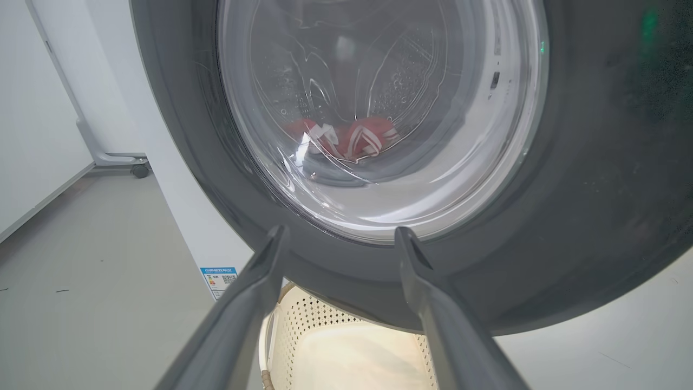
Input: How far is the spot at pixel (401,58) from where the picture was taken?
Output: The spot at pixel (401,58) has a depth from the camera of 14.4 inches.
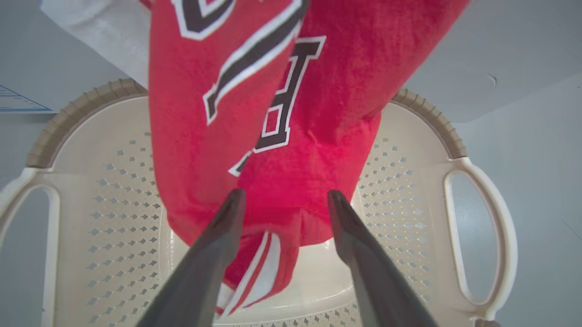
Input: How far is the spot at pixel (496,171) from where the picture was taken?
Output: The spot at pixel (496,171) has a depth from the camera of 13.5 inches.
